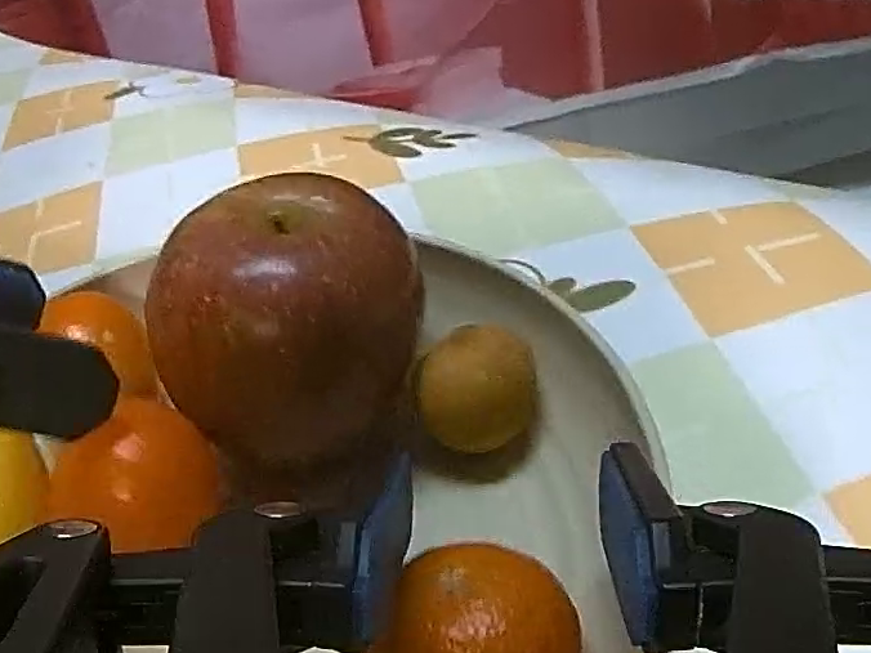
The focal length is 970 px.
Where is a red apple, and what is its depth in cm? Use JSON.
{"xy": [286, 296], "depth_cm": 18.5}
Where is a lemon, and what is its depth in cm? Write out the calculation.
Location: (479, 389)
Edges: (477, 325), (477, 454)
Apparent size = 454 − 325 = 129 px
Actual size ≈ 2.8 cm
Distance = focal length × actual size / apparent size = 970 × 2.8 / 129 = 21.1 cm
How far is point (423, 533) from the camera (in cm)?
19.4
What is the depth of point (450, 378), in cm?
20.1
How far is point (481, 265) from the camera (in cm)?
22.8
